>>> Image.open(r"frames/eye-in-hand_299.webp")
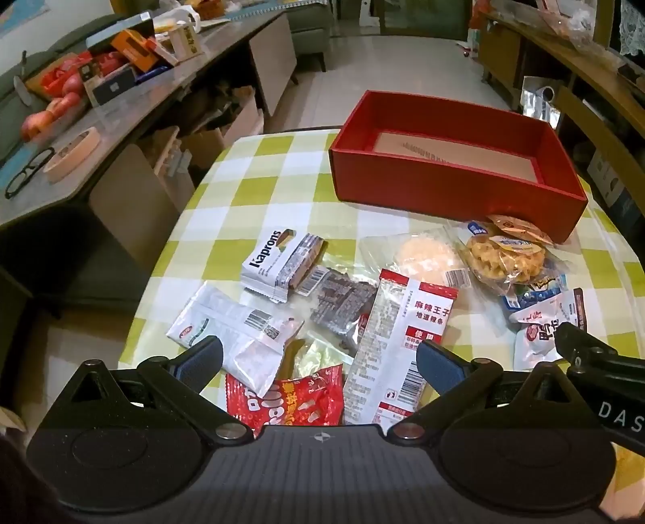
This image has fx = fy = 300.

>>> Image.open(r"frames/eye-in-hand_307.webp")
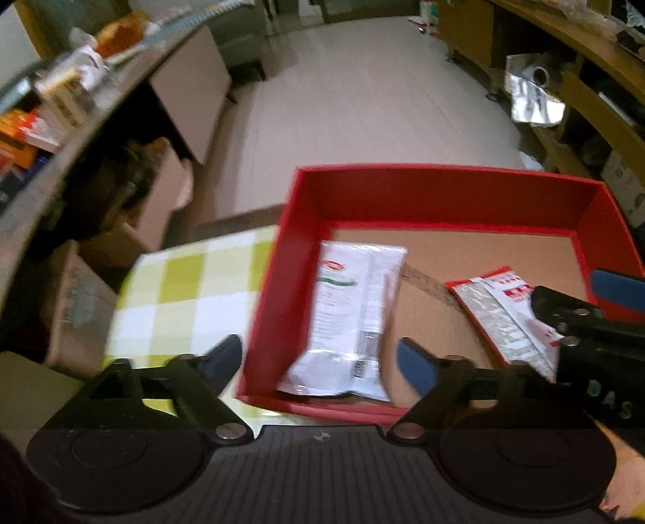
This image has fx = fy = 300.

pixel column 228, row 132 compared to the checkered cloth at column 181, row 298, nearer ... checkered cloth at column 181, row 298
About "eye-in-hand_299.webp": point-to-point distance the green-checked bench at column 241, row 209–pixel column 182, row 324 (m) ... 0.161
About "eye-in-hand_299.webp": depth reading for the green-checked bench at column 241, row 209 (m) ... 0.361
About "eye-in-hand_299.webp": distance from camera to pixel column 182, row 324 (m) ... 0.277
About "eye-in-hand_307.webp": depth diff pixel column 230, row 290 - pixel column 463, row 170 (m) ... 0.066
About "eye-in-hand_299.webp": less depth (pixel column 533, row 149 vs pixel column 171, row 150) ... pixel column 533, row 149
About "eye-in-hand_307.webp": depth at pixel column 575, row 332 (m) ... 0.084
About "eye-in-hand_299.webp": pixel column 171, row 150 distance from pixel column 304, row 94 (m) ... 0.890
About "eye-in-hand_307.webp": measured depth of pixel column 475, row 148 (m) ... 0.672
